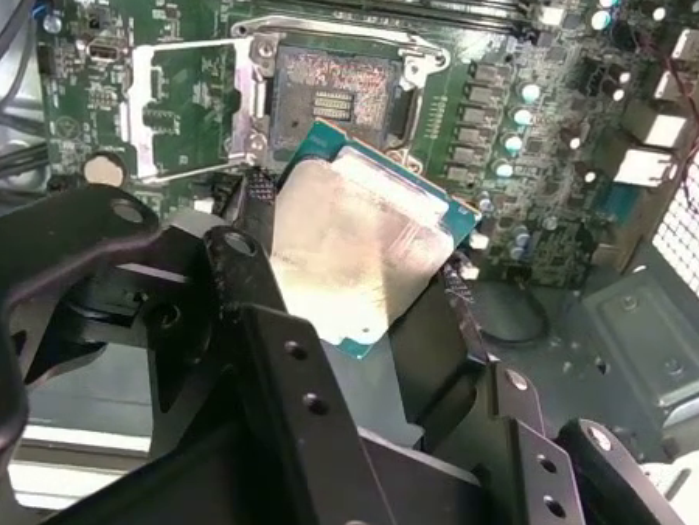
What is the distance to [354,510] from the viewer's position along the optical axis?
2.53 inches

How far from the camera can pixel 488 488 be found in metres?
0.09

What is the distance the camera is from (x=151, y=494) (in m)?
0.06

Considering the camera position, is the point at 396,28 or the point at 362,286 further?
the point at 396,28

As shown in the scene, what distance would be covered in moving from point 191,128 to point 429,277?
0.20m

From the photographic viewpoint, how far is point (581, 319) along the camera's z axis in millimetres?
316

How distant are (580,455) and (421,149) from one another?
0.23m

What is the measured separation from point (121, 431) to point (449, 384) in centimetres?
14.3

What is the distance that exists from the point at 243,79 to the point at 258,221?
179mm

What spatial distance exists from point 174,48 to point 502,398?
0.799ft

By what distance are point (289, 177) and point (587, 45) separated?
220 millimetres

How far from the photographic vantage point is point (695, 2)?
0.927 ft

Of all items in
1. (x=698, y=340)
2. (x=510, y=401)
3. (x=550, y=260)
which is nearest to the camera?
(x=510, y=401)

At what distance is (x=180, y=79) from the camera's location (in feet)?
0.97

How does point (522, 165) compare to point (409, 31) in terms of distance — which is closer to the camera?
point (409, 31)

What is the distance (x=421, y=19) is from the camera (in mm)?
286

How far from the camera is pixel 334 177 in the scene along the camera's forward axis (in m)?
0.14

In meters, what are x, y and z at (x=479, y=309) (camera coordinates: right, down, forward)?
(0.071, 0.026, 0.344)

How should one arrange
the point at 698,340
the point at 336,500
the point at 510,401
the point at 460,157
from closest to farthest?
1. the point at 336,500
2. the point at 510,401
3. the point at 698,340
4. the point at 460,157

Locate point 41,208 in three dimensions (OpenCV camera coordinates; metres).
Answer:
(-0.046, -0.008, 0.089)

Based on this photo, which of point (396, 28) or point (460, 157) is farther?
point (460, 157)

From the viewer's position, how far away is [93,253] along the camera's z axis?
3.46 inches

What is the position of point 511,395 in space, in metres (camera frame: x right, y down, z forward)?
(0.029, 0.024, 0.114)
